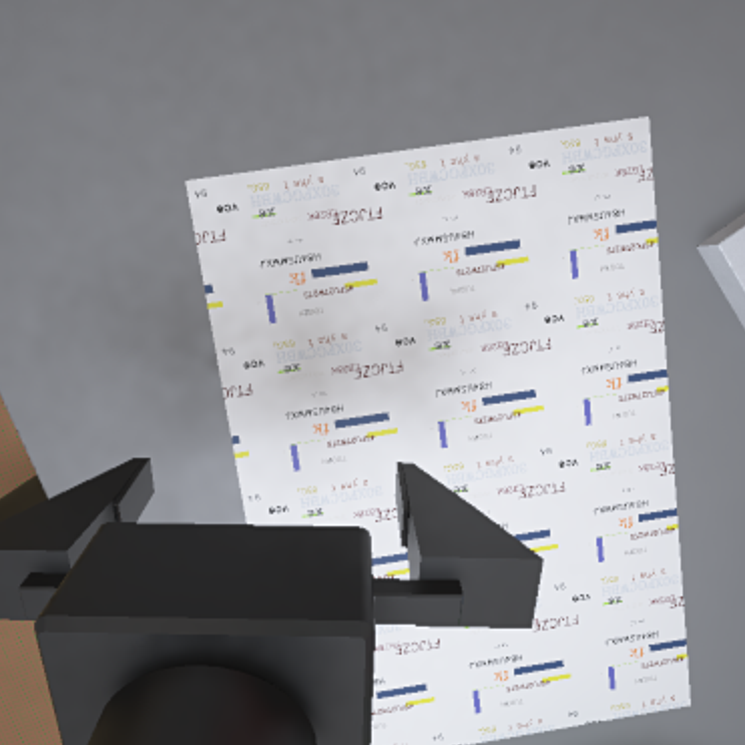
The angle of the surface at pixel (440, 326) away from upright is 90°.
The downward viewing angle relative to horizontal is 79°.
